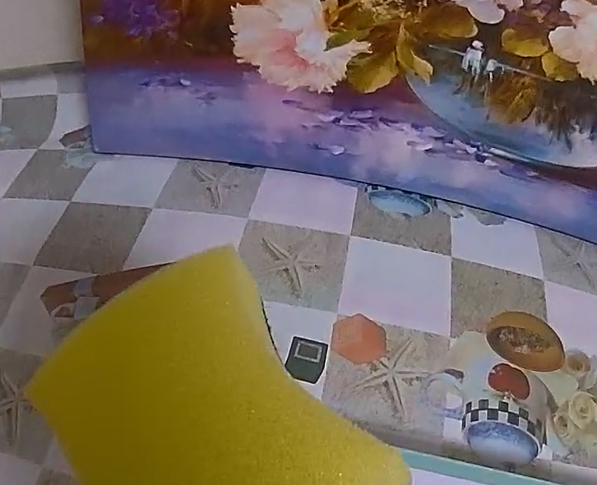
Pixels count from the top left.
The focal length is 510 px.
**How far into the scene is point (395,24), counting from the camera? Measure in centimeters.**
approx. 29.6cm

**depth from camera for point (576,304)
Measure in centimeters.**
approx. 30.0cm

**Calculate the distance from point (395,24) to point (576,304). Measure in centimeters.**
approx. 21.1cm

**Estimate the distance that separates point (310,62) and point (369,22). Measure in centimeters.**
approx. 4.7cm

